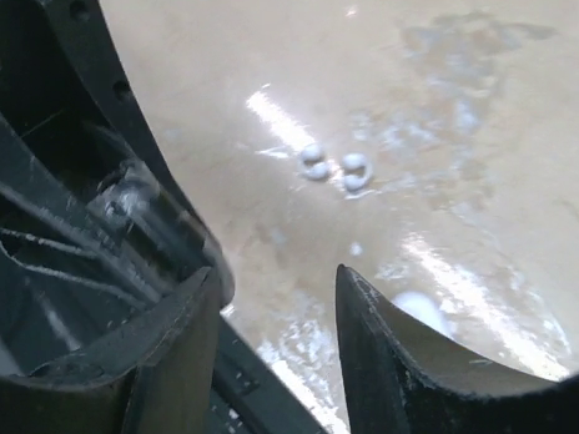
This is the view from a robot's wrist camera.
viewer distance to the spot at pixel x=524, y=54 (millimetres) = 380
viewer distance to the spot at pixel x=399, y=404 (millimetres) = 72
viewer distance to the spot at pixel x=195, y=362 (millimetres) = 111
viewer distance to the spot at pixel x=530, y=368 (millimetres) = 332
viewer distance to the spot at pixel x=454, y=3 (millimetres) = 399
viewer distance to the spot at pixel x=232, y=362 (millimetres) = 367
